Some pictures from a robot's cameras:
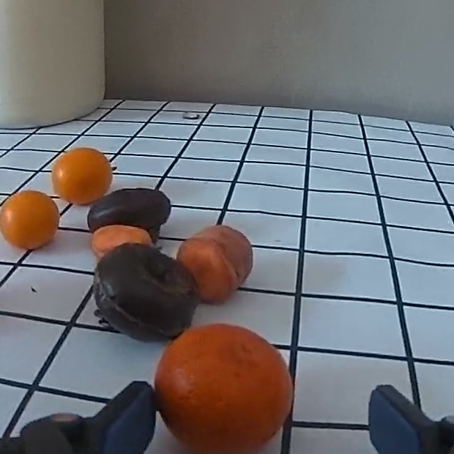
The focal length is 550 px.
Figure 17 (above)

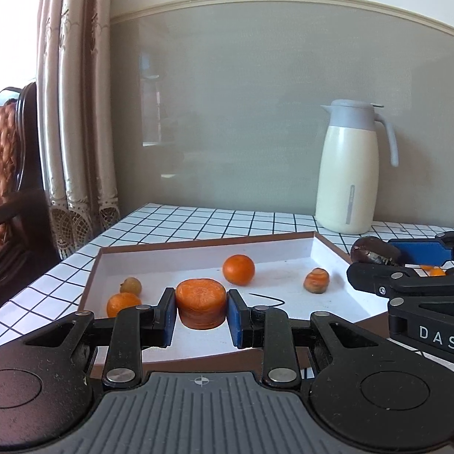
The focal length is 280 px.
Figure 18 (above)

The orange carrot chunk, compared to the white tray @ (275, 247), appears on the left side in the image.
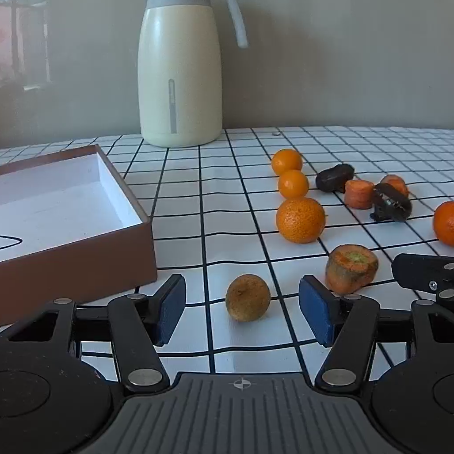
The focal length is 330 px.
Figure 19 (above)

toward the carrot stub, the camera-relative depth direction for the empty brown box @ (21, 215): closer
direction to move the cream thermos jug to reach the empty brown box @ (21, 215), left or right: left
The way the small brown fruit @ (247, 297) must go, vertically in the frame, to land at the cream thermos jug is up.
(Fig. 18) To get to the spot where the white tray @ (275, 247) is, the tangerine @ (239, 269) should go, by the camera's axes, 0.066 m right, 0.022 m up and 0.069 m forward.
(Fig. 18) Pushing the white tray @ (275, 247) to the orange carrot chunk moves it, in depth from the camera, closer
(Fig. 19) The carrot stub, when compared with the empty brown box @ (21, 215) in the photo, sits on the right.
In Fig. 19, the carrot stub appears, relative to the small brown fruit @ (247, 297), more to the right.
